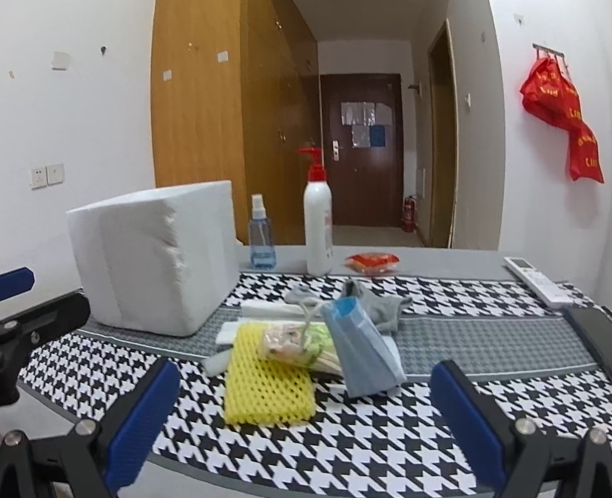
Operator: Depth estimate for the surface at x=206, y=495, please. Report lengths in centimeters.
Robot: 13.3 centimeters
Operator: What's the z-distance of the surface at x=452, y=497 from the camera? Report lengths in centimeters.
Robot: 11.9 centimeters
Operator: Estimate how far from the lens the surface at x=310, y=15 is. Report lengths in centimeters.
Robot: 248.0 centimeters
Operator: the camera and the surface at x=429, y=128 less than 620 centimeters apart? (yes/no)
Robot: yes
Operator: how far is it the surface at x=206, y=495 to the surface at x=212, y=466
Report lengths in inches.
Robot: 0.9 inches
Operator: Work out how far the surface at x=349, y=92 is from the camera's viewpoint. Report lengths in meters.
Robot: 3.393 meters
